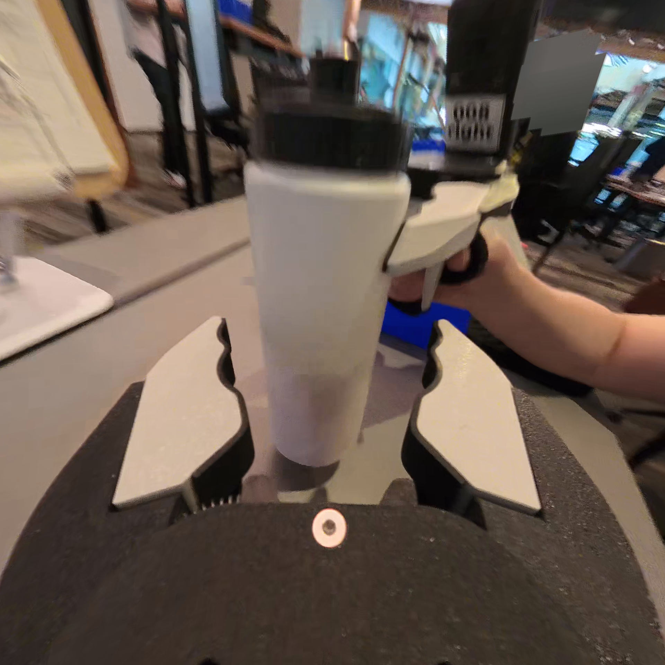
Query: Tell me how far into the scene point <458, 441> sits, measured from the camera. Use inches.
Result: 3
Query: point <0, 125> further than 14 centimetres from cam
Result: Yes
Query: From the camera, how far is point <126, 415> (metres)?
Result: 0.07
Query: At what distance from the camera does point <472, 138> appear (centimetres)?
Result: 19
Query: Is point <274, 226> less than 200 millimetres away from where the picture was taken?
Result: Yes
